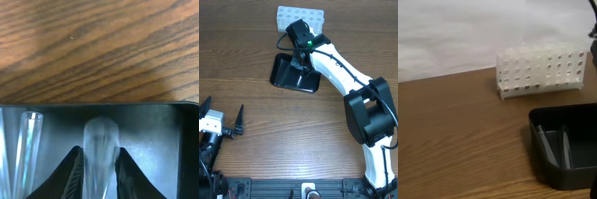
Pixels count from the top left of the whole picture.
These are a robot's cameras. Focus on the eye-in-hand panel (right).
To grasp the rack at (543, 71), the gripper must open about 3.9 in.
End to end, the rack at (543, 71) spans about 7.3 in.
